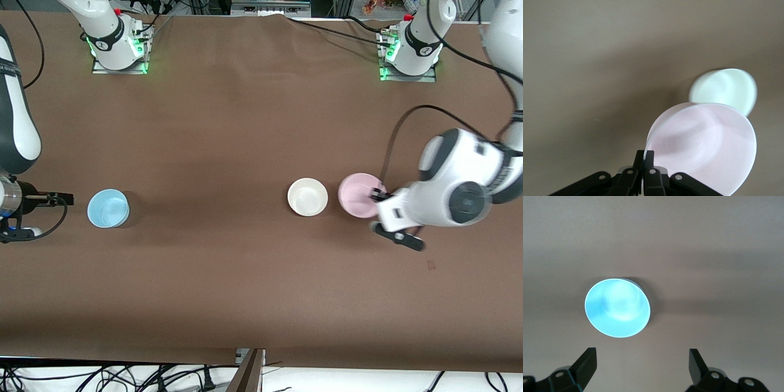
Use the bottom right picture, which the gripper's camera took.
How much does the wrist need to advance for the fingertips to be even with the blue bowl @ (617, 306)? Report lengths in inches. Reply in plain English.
To be level with the blue bowl @ (617, 306), the gripper must still advance 6.7 in.
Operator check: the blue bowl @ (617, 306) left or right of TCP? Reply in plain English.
With respect to the fingers, the blue bowl @ (617, 306) is located on the left.
